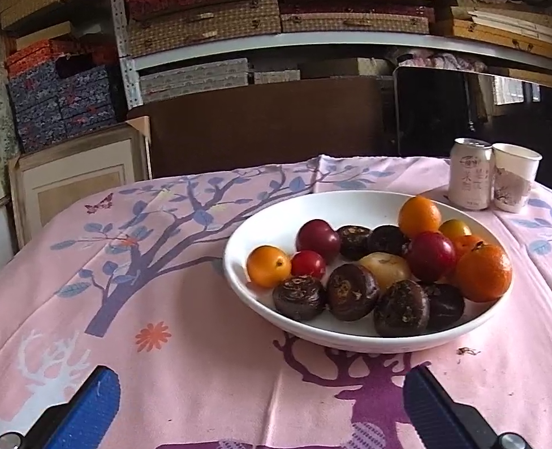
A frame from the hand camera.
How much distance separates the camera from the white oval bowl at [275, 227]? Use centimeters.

Approximately 36.4 cm.

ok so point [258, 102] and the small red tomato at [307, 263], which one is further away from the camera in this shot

Point [258, 102] is more distant.

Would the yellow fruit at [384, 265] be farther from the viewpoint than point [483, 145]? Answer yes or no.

no

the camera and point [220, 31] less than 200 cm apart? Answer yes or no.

yes

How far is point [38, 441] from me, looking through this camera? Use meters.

Depth: 0.055 m.

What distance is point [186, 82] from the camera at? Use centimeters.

I'd estimate 116.6 cm.

